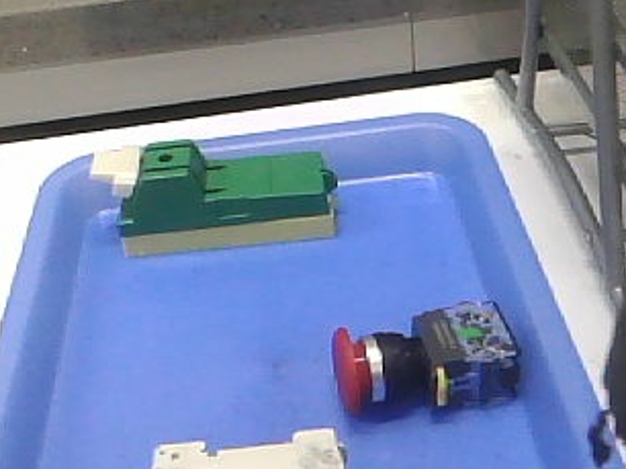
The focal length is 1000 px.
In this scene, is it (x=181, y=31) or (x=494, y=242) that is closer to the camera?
(x=494, y=242)

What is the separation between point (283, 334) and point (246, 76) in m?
0.226

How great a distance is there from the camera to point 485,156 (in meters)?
0.553

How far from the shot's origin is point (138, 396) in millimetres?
480

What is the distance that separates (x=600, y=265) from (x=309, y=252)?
14.8 cm

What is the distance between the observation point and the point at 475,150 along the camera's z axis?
22.05 inches

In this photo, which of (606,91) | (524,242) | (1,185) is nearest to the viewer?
(606,91)

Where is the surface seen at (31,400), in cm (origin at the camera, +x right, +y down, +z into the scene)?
(-12.8, 7.5, 46.6)

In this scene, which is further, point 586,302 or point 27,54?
point 27,54

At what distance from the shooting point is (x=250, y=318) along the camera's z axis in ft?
1.688

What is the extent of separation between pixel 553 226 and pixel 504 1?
174mm

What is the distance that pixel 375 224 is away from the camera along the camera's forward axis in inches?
22.14

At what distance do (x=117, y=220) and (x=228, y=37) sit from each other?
0.146 metres

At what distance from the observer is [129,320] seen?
0.521 metres

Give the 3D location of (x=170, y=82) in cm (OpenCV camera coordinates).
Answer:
(-9.5, -10.1, 66.4)

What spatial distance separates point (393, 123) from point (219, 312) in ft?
0.511

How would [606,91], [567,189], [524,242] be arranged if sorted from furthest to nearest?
[567,189]
[524,242]
[606,91]

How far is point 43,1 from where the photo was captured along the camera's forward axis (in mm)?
627

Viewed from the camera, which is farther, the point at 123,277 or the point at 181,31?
the point at 181,31

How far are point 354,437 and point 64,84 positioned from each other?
33.3cm

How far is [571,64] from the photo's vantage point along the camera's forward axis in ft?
1.758

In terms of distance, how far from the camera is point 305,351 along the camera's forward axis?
49.4 cm

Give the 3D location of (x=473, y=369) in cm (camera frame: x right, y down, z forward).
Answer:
(6.7, 5.6, 44.2)
